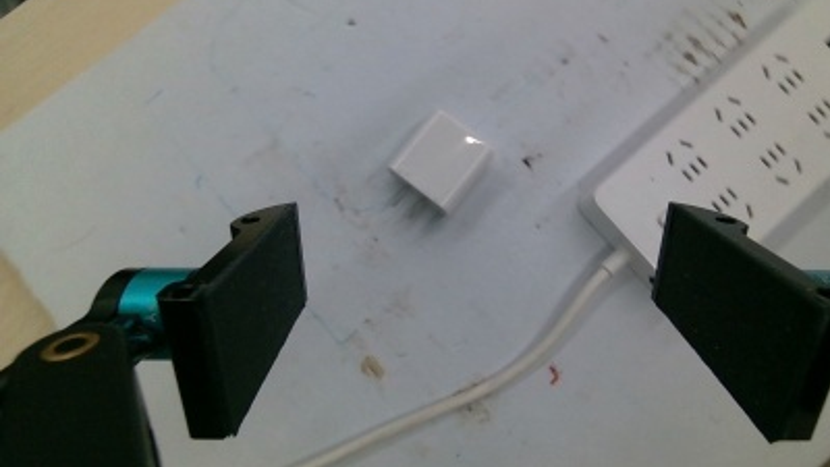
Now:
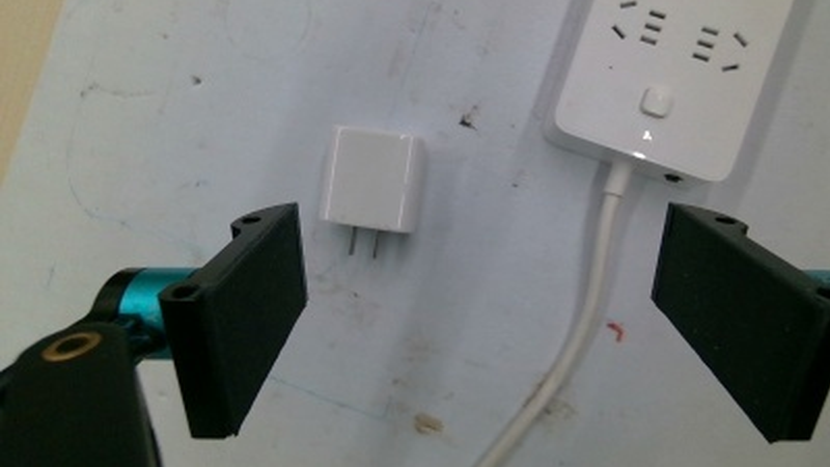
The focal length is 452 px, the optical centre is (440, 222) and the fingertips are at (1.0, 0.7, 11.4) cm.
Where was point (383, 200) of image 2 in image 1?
[443, 178]
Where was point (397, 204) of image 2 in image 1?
[450, 188]
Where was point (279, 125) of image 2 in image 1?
[392, 87]
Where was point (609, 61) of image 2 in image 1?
[653, 174]
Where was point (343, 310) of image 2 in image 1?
[359, 245]
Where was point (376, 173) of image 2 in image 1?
[448, 157]
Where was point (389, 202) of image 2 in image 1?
[446, 182]
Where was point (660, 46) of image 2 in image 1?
[693, 184]
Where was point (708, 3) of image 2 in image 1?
[740, 172]
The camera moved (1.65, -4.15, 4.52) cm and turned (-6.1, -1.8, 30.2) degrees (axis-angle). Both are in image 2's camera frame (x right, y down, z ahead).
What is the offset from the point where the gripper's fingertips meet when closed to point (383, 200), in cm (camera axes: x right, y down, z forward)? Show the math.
Match in image 1: (443, 178)
Lens distortion: small
Without the rotation = (443, 178) rotated by (6.1, 1.8, -30.2) degrees = (421, 132)
Parallax in y = 132 - 200 = -68 px
Pixels from centre = 132 - 222 = -90 px
Depth = (focal length * move down - pixels from centre * move ahead) / parallax = (452 * (-4.15) - (-90) * 4.52) / (-68) = (-1875.8 - (-406.8)) / (-68) = -1469 / (-68) = 21.6 cm
Right of the camera = (x - centre x) * depth / focal length = (383 - 440) * 21.6 / 452 = -2.7 cm
Down from the camera = (y - centre y) * depth / focal length = (200 - 222) * 21.6 / 452 = -1.1 cm
Offset = (right, down, depth) - fingertips = (-2.7, -1.1, 21.6) - (1.0, 0.7, 11.4) = (-3.7, -1.8, 10.2) cm
Between the fingers? no
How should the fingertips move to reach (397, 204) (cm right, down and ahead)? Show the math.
Match in image 1: (450, 188)
Lens distortion: small
Without the rotation = (450, 188) rotated by (6.1, 1.8, -30.2) degrees = (433, 137)
Parallax in y = 137 - 204 = -67 px
Pixels from centre = 137 - 222 = -85 px
Depth = (focal length * move down - pixels from centre * move ahead) / parallax = (452 * (-4.15) - (-85) * 4.52) / (-67) = (-1875.8 - (-384.2)) / (-67) = -1491.6 / (-67) = 22.3 cm
Right of the camera = (x - centre x) * depth / focal length = (397 - 440) * 22.3 / 452 = -2.1 cm
Down from the camera = (y - centre y) * depth / focal length = (204 - 222) * 22.3 / 452 = -0.9 cm
Offset = (right, down, depth) - fingertips = (-2.1, -0.9, 22.3) - (1.0, 0.7, 11.4) = (-3.1, -1.6, 10.9) cm
Between the fingers? no
